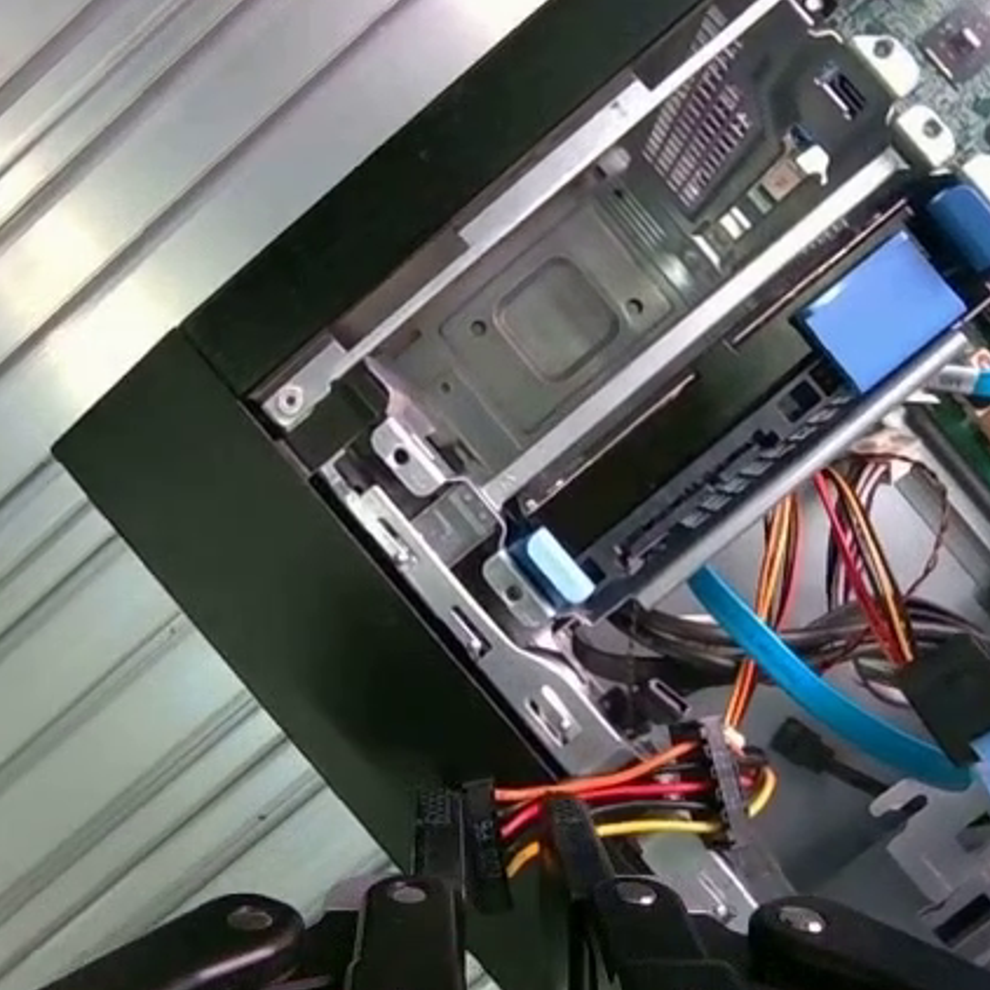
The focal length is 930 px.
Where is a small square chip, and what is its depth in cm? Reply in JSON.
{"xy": [963, 45], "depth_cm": 31.2}
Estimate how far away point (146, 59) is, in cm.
35.3
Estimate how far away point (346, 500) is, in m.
0.181
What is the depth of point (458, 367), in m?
0.342
